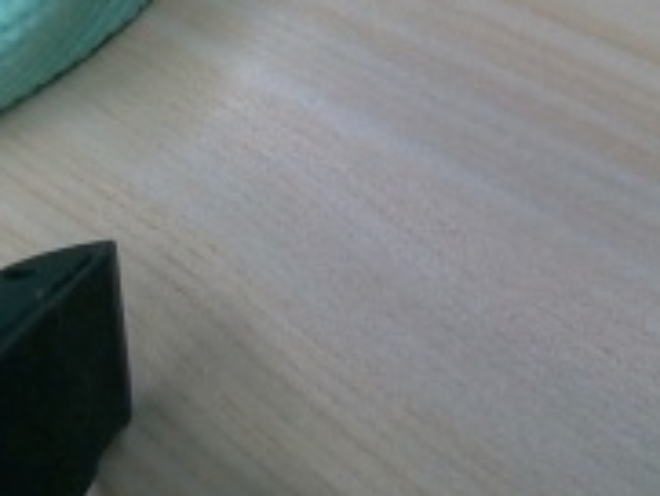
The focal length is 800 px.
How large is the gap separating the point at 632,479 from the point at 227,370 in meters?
0.051

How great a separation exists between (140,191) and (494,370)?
55mm

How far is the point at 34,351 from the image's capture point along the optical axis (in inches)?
2.63

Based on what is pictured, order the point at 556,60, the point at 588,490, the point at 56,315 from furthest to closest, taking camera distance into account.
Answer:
the point at 556,60 → the point at 588,490 → the point at 56,315

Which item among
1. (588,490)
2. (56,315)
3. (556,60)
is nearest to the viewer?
(56,315)

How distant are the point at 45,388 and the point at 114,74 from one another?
0.068 metres

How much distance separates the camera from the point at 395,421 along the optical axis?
0.098 metres

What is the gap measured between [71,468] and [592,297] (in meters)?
0.065

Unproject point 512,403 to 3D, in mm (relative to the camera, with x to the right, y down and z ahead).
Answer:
(23, 19, 97)

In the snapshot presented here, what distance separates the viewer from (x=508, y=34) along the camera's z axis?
0.120m

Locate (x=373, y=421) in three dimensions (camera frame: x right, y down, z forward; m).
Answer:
(0.006, 0.021, 0.099)

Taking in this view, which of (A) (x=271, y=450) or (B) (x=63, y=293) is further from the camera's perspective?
(A) (x=271, y=450)

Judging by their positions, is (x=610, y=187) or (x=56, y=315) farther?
(x=610, y=187)

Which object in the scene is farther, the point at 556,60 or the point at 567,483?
the point at 556,60

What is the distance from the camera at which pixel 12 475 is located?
0.065 metres

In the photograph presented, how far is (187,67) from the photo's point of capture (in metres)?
0.124

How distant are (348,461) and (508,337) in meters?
0.025

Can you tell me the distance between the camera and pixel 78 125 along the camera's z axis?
0.398 feet

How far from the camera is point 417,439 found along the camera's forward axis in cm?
9.7

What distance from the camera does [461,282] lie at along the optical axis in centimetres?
10.5

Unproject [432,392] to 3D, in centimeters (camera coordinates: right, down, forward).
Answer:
(1.3, 1.8, 9.9)

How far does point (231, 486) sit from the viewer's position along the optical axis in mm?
98

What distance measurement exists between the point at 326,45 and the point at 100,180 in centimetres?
3.9
